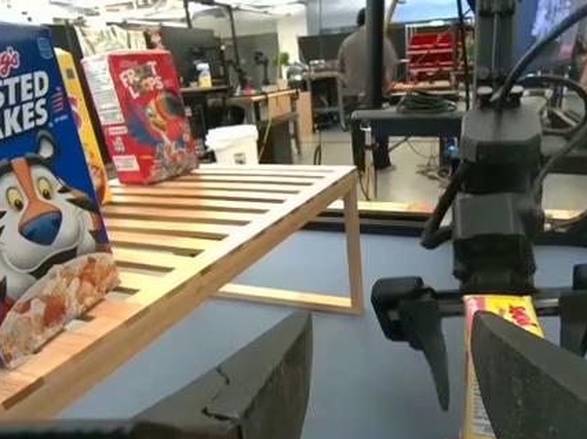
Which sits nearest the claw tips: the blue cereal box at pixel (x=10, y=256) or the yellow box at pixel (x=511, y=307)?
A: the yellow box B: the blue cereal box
B: the blue cereal box
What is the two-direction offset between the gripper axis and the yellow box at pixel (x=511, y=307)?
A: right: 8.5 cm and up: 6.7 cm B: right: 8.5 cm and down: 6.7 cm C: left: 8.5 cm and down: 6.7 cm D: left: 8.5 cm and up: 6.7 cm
B: right: 8.5 cm and down: 6.7 cm
